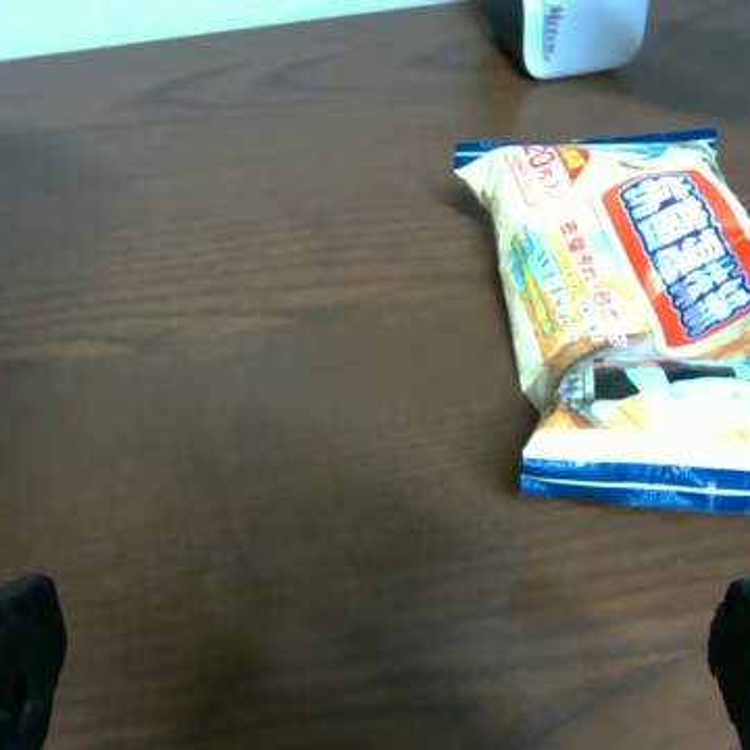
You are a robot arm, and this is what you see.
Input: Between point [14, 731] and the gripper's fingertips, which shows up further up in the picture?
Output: the gripper's fingertips
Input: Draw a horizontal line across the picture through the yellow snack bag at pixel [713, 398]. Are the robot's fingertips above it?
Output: no
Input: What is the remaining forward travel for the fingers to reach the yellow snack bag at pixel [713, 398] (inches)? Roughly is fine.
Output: 4 in
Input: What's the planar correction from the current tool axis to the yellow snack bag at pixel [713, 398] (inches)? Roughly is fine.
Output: right by 4 in and down by 1 in
